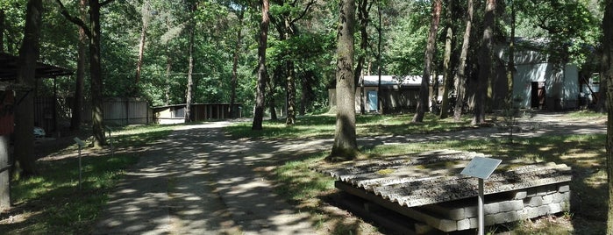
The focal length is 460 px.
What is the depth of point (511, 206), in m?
5.098
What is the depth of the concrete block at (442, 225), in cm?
457.6
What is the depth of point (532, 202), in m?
5.320
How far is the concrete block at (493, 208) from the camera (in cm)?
495.3
